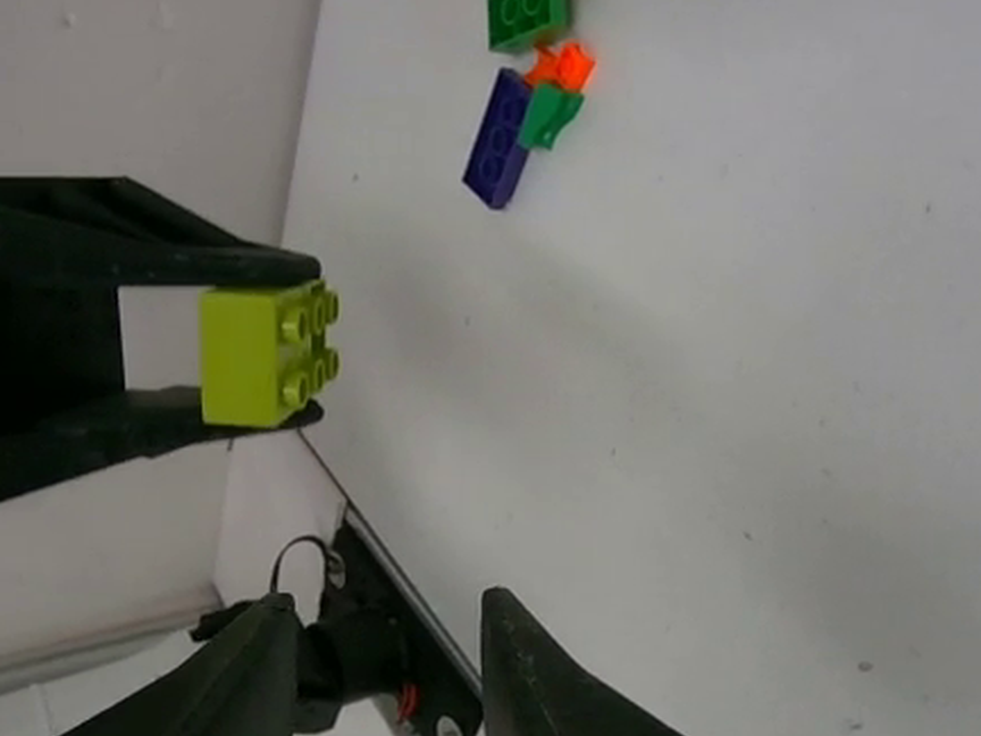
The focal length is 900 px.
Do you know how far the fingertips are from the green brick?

372 mm

